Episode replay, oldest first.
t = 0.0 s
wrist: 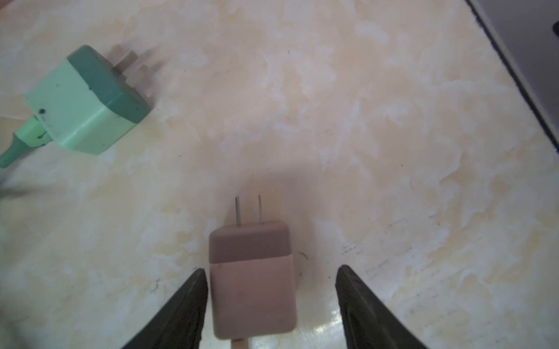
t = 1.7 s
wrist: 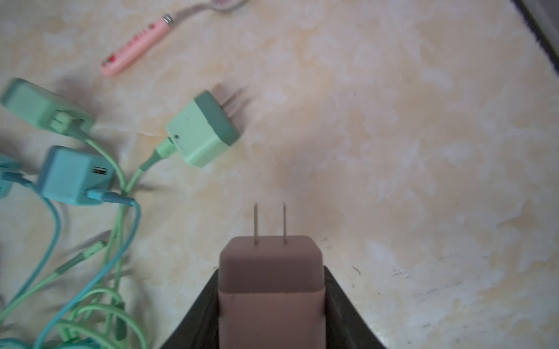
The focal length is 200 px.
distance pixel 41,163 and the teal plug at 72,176 about 7.7 centimetres
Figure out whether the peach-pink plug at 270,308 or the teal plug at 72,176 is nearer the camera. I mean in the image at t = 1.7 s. the peach-pink plug
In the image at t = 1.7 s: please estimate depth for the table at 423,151 about 14.9 centimetres
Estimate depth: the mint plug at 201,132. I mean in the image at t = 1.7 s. about 14.7 centimetres
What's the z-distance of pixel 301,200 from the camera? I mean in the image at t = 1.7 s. about 15.5 centimetres
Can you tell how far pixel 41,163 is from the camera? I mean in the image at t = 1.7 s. about 19.2 centimetres
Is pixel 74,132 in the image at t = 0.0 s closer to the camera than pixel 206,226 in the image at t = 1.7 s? yes
